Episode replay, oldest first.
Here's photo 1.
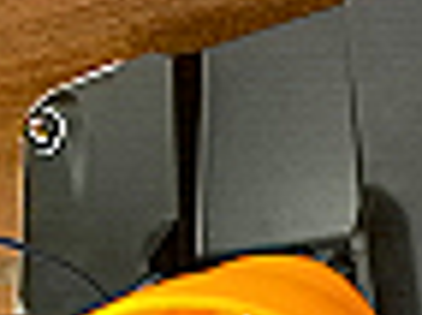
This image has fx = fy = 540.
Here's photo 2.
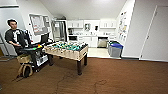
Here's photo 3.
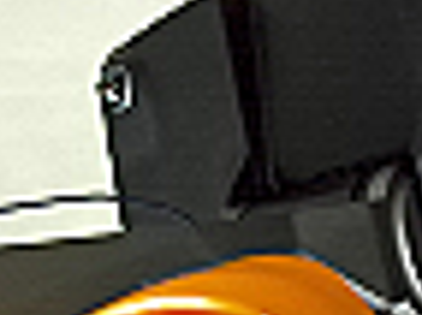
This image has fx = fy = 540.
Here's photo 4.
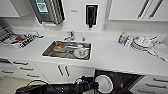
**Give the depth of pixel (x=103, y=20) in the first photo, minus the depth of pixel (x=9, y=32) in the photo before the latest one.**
-16.1 inches

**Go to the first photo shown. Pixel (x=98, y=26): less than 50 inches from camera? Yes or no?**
yes

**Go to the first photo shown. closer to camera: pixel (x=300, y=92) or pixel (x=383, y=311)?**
pixel (x=383, y=311)

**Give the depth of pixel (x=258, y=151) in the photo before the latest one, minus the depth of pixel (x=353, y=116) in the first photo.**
3.5 inches

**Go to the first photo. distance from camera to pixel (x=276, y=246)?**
19.8 inches

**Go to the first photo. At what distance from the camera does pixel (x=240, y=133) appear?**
22.3 inches

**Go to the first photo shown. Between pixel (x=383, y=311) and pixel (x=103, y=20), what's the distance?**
28.2 inches

